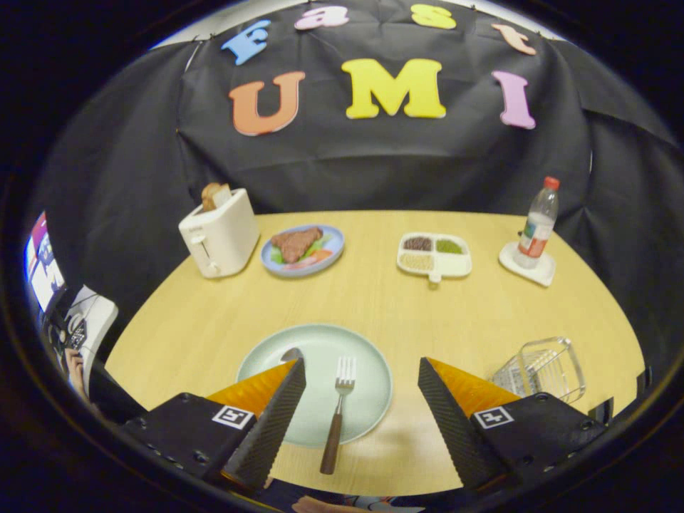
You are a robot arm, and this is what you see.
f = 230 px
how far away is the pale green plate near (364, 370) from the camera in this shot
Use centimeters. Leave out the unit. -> 25.8
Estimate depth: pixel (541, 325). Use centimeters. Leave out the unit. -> 25.9
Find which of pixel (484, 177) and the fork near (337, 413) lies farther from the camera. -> pixel (484, 177)
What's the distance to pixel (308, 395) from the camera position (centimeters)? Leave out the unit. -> 23.4
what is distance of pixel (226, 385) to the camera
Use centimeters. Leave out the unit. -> 24.6
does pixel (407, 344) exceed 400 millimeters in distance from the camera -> no
